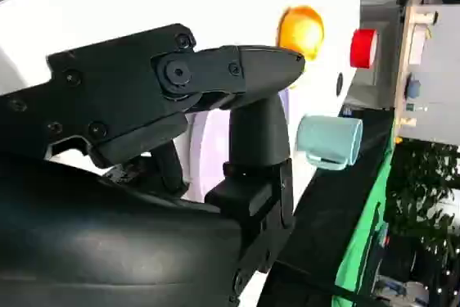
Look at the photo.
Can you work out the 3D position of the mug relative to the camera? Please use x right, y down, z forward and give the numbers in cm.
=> [13.9, -2.0, 52.0]
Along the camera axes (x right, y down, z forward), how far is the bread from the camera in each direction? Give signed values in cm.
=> [7.0, -15.3, 39.4]
